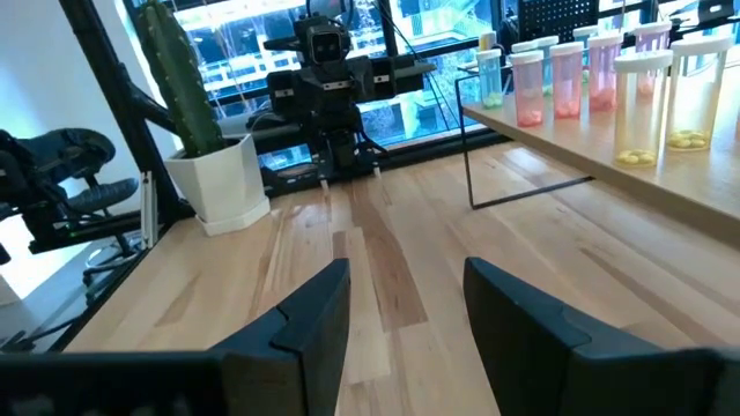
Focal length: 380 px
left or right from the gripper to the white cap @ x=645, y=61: right
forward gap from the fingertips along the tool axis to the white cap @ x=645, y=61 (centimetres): 10.8
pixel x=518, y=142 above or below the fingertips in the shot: above
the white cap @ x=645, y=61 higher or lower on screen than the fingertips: higher
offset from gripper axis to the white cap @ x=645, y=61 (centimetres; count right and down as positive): [12.6, -6.0]
